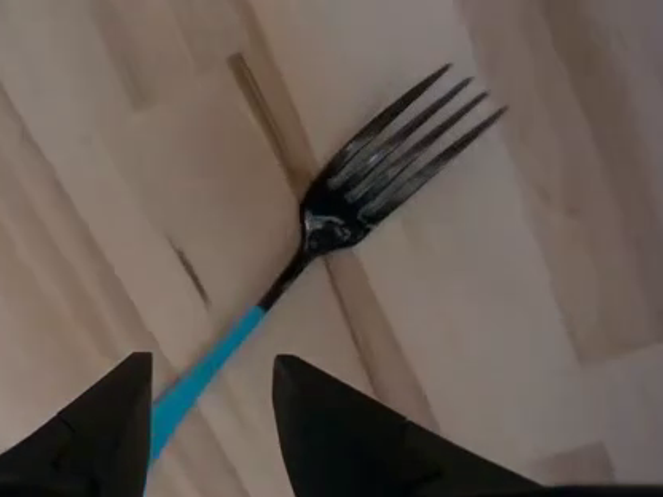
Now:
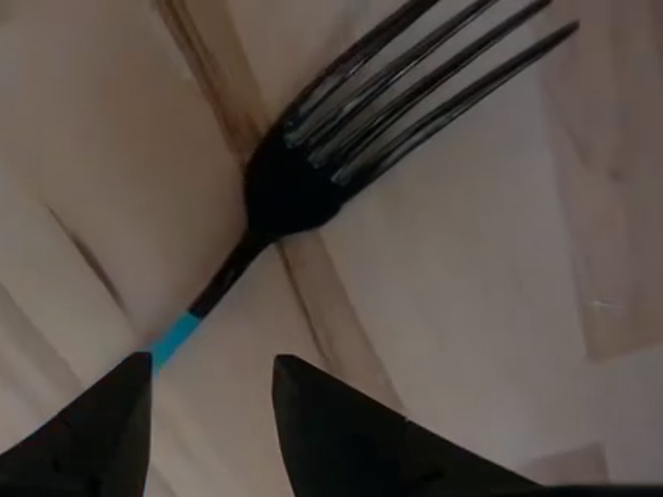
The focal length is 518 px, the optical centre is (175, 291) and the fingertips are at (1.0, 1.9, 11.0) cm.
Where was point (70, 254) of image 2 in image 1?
[175, 264]
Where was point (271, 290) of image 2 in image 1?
[319, 295]
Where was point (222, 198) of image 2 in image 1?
[282, 221]
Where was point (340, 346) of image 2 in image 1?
[373, 344]
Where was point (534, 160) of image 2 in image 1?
[508, 201]
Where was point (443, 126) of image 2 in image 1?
[434, 175]
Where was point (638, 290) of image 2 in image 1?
[607, 308]
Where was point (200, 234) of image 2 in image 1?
[266, 249]
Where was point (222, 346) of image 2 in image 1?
[281, 340]
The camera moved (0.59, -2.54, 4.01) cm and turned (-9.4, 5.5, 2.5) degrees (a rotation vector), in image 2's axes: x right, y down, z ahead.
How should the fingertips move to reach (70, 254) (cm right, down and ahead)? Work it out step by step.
Match in image 1: (175, 264)
Lens distortion: small
Without the rotation = (175, 264) rotated by (9.4, -5.5, -2.5) degrees = (121, 178)
Disparity in y = 178 - 254 = -76 px
Pixels from centre = 178 - 291 = -113 px
Depth = (focal length * move down - pixels from centre * move ahead) / disparity = (518 * (-2.54) - (-113) * 4.01) / (-76) = (-1315.72 - (-453.13)) / (-76) = -862.59 / (-76) = 11.3 cm
Right of the camera = (x - centre x) * depth / focal length = (70 - 175) * 11.3 / 518 = -2.3 cm
Down from the camera = (y - centre y) * depth / focal length = (254 - 291) * 11.3 / 518 = -0.8 cm
Offset = (right, down, depth) - fingertips = (-2.3, -0.8, 11.3) - (1.0, 1.9, 11.0) = (-3.3, -2.7, 0.3) cm
Between the fingers? no
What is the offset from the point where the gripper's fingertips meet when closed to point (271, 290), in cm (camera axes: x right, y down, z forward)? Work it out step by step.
Match in image 1: (319, 295)
Lens distortion: small
Without the rotation = (319, 295) rotated by (9.4, -5.5, -2.5) degrees = (266, 205)
Disparity in y = 205 - 290 = -85 px
Pixels from centre = 205 - 291 = -86 px
Depth = (focal length * move down - pixels from centre * move ahead) / disparity = (518 * (-2.54) - (-86) * 4.01) / (-85) = (-1315.72 - (-344.86)) / (-85) = -970.86 / (-85) = 11.4 cm
Right of the camera = (x - centre x) * depth / focal length = (271 - 175) * 11.4 / 518 = 2.1 cm
Down from the camera = (y - centre y) * depth / focal length = (290 - 291) * 11.4 / 518 = 0.0 cm
Offset = (right, down, depth) - fingertips = (2.1, 0.0, 11.4) - (1.0, 1.9, 11.0) = (1.1, -1.9, 0.4) cm
Between the fingers? maybe
